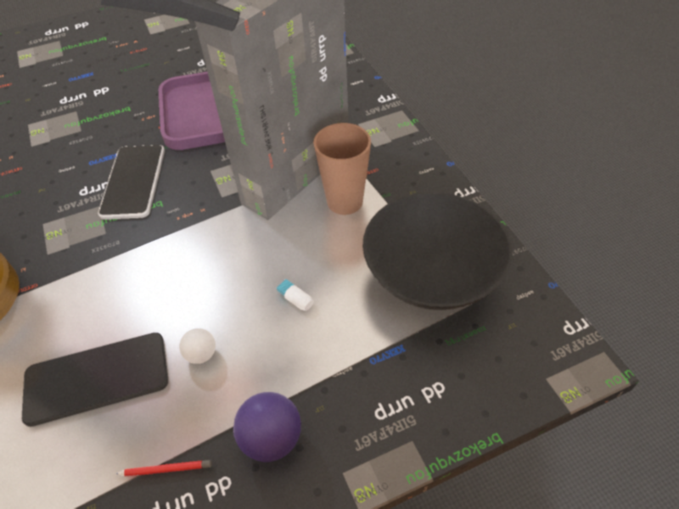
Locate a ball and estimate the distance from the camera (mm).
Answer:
(197, 345), 621 mm

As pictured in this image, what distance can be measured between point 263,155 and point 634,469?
44.23 inches

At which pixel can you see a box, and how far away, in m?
(277, 92), 0.666 m

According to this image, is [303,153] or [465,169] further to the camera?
[465,169]

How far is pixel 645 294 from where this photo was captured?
156.5 cm

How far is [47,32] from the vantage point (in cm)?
111.9

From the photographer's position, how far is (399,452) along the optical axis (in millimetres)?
579

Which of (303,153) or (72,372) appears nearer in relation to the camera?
(72,372)

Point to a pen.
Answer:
(165, 468)

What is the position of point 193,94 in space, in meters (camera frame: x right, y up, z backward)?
(-0.247, 0.271, -0.968)

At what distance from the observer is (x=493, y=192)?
183.0 centimetres

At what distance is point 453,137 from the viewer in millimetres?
2004

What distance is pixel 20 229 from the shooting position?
2.602 ft

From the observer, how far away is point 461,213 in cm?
72.5

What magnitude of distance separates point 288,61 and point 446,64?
178.0 centimetres

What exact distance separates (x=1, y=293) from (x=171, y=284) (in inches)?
7.75

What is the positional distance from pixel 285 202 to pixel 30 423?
0.404 meters

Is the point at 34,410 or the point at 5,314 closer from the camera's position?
the point at 34,410

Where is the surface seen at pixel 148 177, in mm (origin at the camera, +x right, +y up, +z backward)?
(-280, 112, -836)

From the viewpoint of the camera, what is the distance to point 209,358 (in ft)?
2.088
